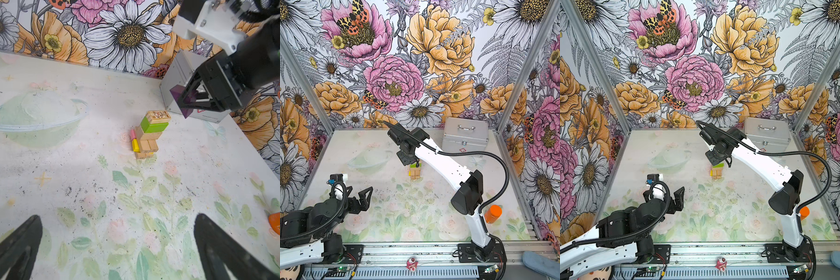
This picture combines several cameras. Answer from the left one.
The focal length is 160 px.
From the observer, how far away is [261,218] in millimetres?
505

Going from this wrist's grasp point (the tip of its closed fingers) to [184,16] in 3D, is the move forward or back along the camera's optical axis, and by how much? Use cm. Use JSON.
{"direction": "forward", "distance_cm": 11.7}

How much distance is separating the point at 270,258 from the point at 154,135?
15.58 inches

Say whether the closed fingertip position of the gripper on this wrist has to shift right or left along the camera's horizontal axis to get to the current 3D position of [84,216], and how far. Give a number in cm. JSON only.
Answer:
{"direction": "left", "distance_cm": 10.0}

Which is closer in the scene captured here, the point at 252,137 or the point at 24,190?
the point at 24,190

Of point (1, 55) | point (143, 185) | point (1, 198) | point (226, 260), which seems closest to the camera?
point (226, 260)

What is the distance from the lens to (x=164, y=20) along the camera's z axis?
0.594 metres

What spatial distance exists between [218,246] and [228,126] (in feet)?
2.454

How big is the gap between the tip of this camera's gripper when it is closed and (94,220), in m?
0.256

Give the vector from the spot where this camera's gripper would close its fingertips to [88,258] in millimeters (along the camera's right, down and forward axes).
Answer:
(-79, 150, 183)

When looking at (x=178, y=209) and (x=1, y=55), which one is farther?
(x=1, y=55)

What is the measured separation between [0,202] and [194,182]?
46.3 cm

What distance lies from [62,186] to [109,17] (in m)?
0.536

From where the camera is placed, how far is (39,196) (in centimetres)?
29.4

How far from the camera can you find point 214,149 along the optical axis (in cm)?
60.6

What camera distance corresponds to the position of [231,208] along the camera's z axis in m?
0.483

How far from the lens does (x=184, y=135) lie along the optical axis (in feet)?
1.912

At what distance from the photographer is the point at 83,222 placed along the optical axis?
0.305 meters

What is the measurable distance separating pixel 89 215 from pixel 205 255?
0.906 feet

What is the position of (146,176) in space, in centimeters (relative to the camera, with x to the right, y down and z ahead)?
(1.3, 8.9, 42.4)

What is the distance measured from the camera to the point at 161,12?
57.2cm

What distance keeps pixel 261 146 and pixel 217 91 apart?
714 millimetres

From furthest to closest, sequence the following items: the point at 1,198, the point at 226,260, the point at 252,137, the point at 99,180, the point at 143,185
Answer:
1. the point at 252,137
2. the point at 143,185
3. the point at 99,180
4. the point at 1,198
5. the point at 226,260

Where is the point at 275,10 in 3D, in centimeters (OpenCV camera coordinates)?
(13.4, -12.1, 17.4)

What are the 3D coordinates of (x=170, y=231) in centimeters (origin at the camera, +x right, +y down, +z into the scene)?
(6.5, 18.9, 37.1)

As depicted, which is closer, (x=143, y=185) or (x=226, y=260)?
(x=226, y=260)

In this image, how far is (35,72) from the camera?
1.546ft
